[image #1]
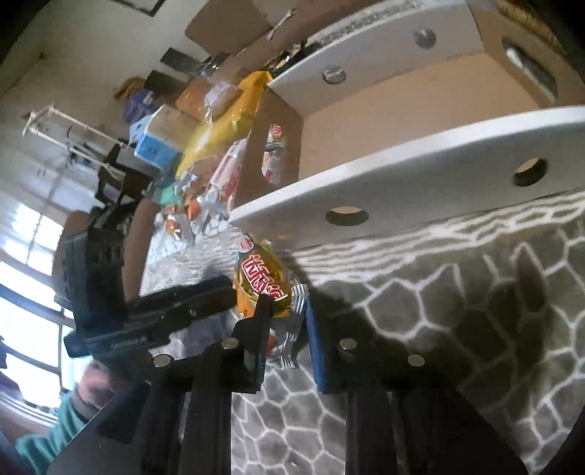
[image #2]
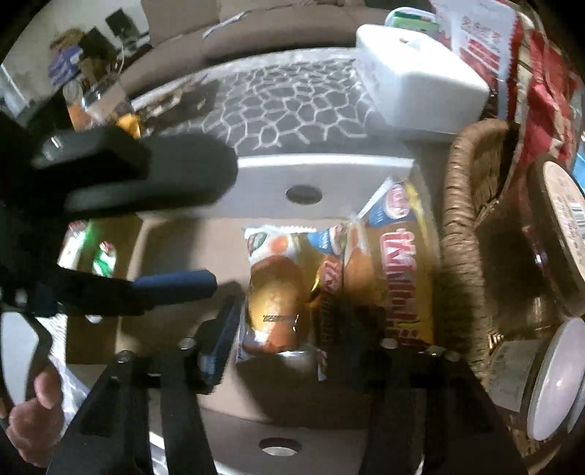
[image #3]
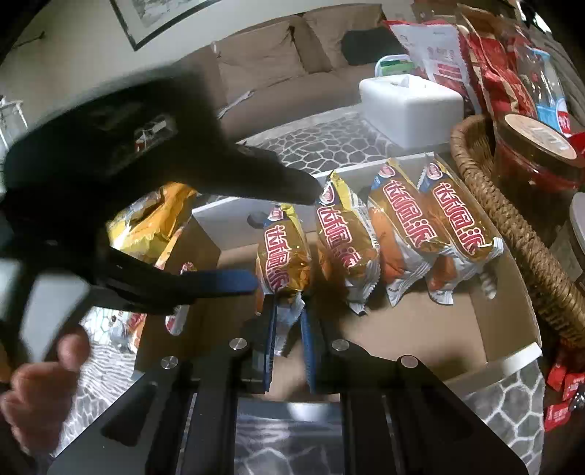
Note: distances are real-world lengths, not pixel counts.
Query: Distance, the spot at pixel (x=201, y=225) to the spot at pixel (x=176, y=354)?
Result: about 13.6 cm
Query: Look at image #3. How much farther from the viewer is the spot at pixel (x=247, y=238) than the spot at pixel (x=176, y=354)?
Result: about 8.3 cm
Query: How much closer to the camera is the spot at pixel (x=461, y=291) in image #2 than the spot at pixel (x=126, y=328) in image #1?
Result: 4.7 cm
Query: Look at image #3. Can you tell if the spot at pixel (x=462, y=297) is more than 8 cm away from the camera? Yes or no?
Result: yes
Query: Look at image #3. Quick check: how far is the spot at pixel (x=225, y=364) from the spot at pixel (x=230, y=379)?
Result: about 0.7 cm
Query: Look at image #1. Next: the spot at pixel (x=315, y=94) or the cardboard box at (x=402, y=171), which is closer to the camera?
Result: the cardboard box at (x=402, y=171)
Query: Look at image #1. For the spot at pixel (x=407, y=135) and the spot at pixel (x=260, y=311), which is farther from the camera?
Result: the spot at pixel (x=407, y=135)
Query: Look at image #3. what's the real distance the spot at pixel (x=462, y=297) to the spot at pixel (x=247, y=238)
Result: about 21.9 cm
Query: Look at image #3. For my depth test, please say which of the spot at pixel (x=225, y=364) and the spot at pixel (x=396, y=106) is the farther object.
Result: the spot at pixel (x=396, y=106)
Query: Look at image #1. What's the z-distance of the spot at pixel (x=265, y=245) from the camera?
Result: about 17.2 cm
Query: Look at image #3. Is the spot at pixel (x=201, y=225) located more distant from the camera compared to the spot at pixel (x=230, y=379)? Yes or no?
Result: yes
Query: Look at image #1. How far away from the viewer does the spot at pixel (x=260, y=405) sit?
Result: about 15.4 cm
